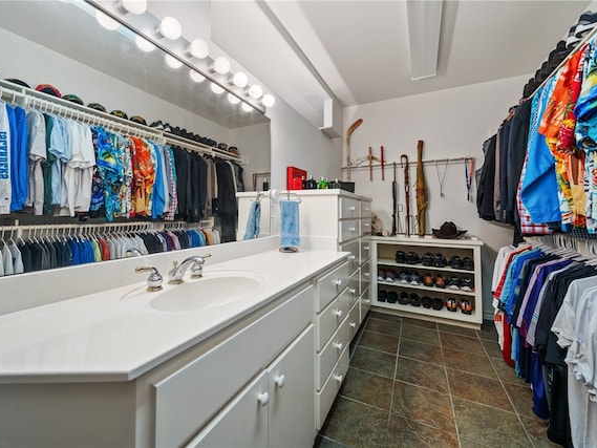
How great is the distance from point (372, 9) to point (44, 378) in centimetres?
245

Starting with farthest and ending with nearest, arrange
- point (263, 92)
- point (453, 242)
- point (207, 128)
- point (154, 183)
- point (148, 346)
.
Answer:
point (453, 242), point (263, 92), point (207, 128), point (154, 183), point (148, 346)

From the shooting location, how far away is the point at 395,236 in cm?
278

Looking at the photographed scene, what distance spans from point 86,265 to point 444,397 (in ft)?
6.47

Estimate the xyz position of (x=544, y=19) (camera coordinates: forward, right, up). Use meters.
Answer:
(1.89, 1.83, 1.53)

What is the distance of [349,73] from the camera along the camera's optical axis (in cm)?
257

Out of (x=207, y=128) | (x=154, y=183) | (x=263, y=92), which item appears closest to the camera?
(x=154, y=183)

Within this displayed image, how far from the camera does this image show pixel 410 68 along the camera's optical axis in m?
2.49

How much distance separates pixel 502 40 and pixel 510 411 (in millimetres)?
2755

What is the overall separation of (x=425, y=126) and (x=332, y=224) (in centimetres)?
209

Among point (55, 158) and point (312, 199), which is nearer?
point (55, 158)

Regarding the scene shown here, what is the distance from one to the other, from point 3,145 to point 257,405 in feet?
3.37

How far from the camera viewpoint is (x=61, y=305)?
661 millimetres

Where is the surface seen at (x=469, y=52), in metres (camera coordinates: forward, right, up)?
(2.27, 1.55, 1.56)

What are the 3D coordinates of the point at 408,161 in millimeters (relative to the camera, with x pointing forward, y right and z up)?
(3028, 1343, 776)

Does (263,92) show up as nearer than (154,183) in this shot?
No

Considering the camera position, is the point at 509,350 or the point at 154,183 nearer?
the point at 154,183

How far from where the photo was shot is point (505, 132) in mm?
1694

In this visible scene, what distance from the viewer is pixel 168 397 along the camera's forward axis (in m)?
0.45

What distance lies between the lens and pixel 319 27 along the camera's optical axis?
1.91 meters

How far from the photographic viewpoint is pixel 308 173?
2462 millimetres

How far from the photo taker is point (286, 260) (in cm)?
138

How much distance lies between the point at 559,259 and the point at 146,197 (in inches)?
84.7
